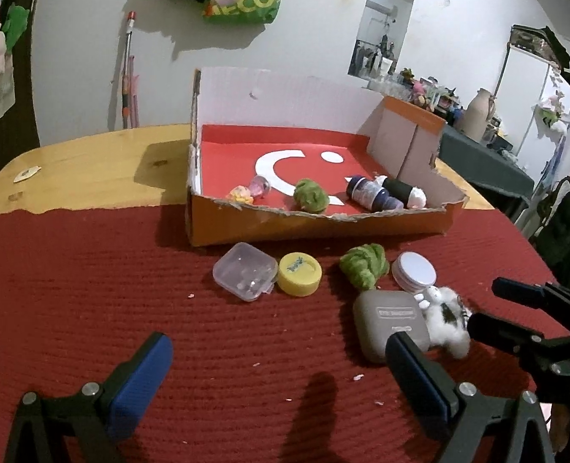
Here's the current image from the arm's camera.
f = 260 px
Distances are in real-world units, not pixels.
The spot at (389, 329) lies at a distance from the spot at (172, 410) of about 13 cm.
The spot at (291, 132) lies at a distance from the spot at (234, 75) of about 12 cm.
The spot at (435, 81) lies at a distance from the spot at (368, 409) of about 181 cm.
The spot at (368, 409) is at a depth of 12 cm.
The spot at (172, 410) sits 10 cm from the camera.
The nearer to the camera, of the spot at (432, 320) and the spot at (234, 75), is the spot at (432, 320).
For the spot at (291, 132) versus the spot at (435, 81), the deeper object is the spot at (435, 81).
The scene depth at the spot at (389, 329) is 14 cm.
